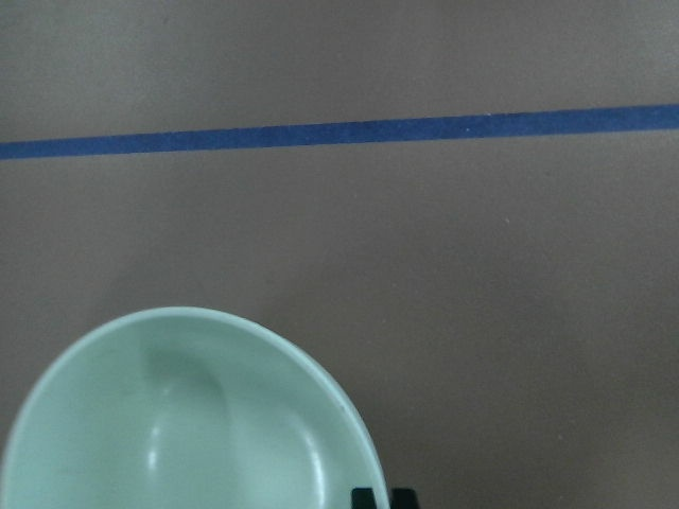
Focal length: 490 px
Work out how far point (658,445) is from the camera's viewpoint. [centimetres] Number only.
16.9
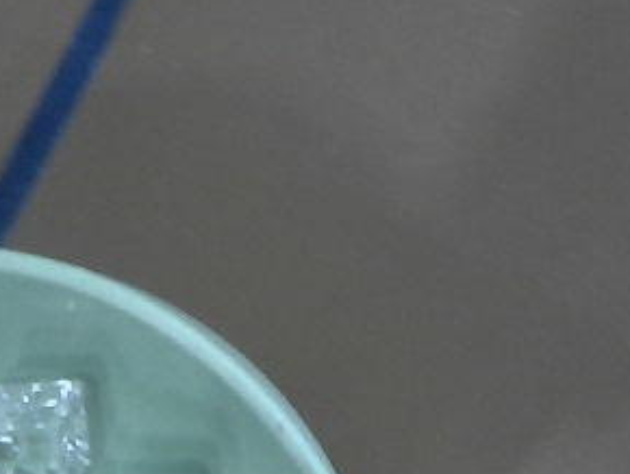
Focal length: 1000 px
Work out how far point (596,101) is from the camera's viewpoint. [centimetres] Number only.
20.7
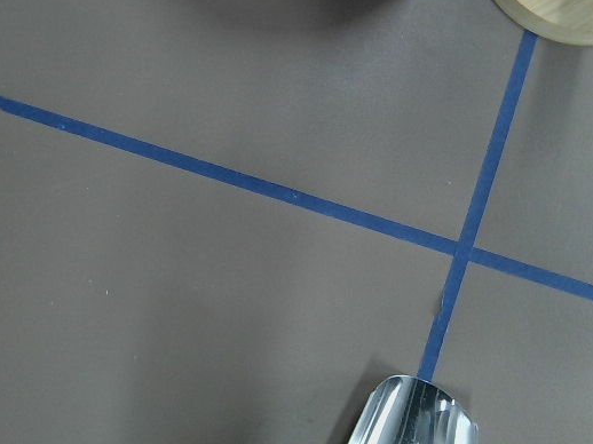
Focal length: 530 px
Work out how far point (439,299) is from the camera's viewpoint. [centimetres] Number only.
35.7
